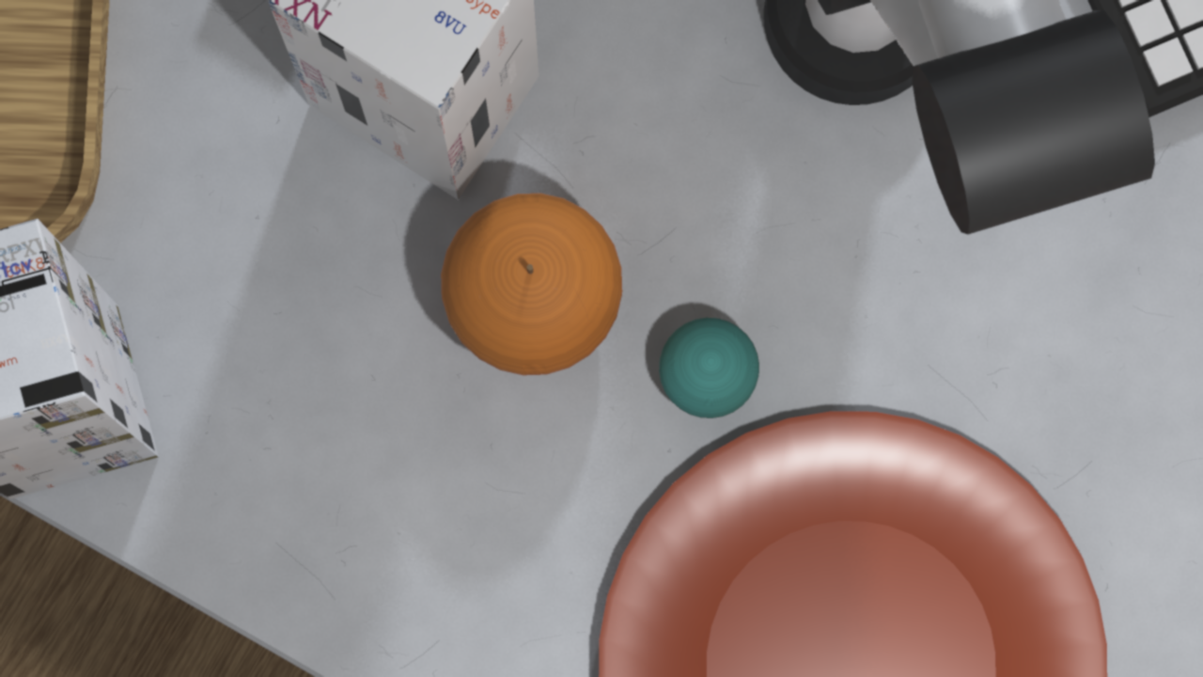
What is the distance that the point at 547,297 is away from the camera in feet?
4.66

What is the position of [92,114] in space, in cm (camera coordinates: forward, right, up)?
(148.3, -21.9, 9.6)

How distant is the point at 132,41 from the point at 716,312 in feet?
0.92

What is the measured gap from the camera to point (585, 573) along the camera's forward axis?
58.09 inches

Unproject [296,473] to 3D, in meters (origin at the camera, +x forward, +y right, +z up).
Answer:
(1.481, -0.131, -0.058)

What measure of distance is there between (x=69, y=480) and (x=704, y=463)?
0.889 feet

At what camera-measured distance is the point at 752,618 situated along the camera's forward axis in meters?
1.47

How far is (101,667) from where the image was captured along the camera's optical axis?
6.855ft

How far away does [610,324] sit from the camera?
1.45 meters

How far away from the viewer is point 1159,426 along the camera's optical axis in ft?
4.87

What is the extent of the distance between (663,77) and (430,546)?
0.748 feet

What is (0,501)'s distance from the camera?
2.10 m

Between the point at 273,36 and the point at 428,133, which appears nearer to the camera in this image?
the point at 428,133

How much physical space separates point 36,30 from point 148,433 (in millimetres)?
187

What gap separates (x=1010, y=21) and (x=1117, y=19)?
339 millimetres

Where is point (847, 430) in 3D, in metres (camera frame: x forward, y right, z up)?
(1.470, 0.105, -0.039)

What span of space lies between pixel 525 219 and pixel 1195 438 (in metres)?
0.31

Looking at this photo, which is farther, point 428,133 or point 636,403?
point 636,403

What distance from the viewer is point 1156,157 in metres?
1.50

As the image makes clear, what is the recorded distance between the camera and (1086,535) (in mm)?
1478
